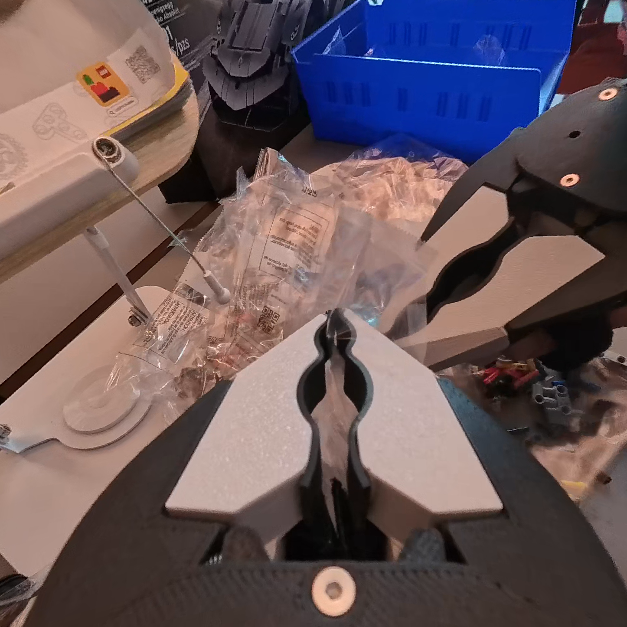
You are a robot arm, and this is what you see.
lens-to-blue bin at pixel x=425, y=108 distance - 418 millimeters
the instruction booklet at pixel x=11, y=81 distance to camera - 175 millimeters
estimated depth of the point at x=438, y=212 - 165 millimeters
depth reading for the point at x=621, y=60 - 1513 millimeters
distance from the instruction booklet at pixel x=11, y=81 to the point at x=556, y=486 - 250 millimeters
camera depth of the point at x=488, y=506 - 59 millimeters
distance from camera to the point at x=228, y=69 - 419 millimeters
distance to the point at x=502, y=8 minus distance to the point at x=556, y=486 - 415 millimeters
